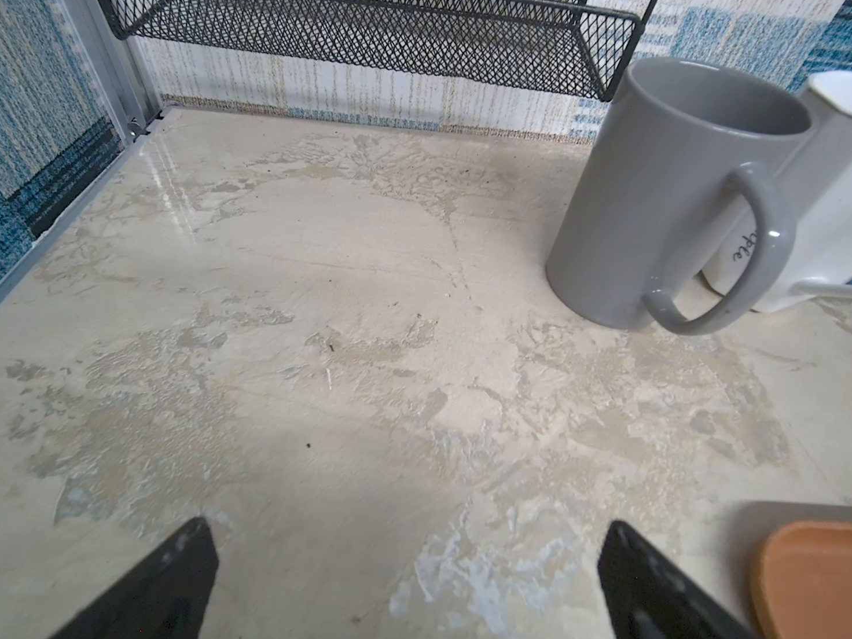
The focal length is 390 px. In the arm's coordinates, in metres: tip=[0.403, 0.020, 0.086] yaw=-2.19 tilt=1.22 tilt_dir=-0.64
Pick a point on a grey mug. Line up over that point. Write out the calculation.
Grey mug: at (678, 189)
Where the gripper would land: (395, 601)
Error right in the image ≈ 0.118 m
Error up in the image ≈ 0.129 m
Image right, in the arm's axes = (cos(yaw), sin(yaw)) = (cos(-2.19), sin(-2.19)) = (-0.580, -0.814)
Image up, in the arm's axes = (-sin(yaw), cos(yaw)) = (0.814, -0.580)
Move = error right · image right + error up · image up = 0.118 · (-0.580, -0.814) + 0.129 · (0.814, -0.580) = (0.037, -0.171) m
Target = tip + move = (0.403, 0.020) + (0.037, -0.171) = (0.440, -0.151) m
Distance to move = √(0.037² + (-0.171)²) = 0.175 m
Lined up before moving (within 0.02 m)? 0.175 ≥ 0.02, so no
